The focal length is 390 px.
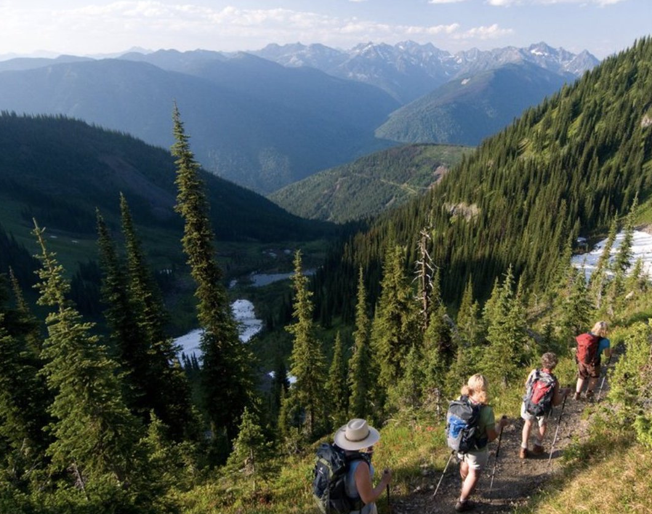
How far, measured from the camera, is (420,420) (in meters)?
15.3

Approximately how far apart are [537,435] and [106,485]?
1083 centimetres

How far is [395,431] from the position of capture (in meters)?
14.7

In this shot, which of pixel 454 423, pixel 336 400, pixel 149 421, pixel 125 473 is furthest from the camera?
pixel 336 400

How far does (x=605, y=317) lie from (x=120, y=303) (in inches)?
1097

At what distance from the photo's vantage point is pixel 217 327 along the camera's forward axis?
23.1 meters

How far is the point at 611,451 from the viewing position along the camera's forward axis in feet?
25.3

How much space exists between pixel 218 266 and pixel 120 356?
26.3ft

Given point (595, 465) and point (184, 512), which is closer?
point (595, 465)

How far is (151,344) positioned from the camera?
24273 mm

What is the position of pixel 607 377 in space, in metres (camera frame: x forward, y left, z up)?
(12.01, -8.92, -3.84)

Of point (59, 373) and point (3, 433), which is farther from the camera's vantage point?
point (3, 433)

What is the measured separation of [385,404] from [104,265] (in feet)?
68.6

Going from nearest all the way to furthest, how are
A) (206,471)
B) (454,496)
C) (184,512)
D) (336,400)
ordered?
(454,496)
(184,512)
(206,471)
(336,400)

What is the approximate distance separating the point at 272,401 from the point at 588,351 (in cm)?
4996

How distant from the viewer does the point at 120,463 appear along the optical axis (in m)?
13.9

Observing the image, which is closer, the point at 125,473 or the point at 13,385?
the point at 125,473

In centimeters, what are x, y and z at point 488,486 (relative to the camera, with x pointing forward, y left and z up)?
(850, -365, -517)

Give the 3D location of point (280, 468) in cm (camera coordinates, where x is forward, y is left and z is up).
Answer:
(1350, 159, -745)

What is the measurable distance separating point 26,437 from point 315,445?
1460 cm

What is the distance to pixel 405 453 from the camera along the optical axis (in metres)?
11.7

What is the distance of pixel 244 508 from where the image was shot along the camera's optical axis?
10.5 m

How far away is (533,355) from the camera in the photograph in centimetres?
1838
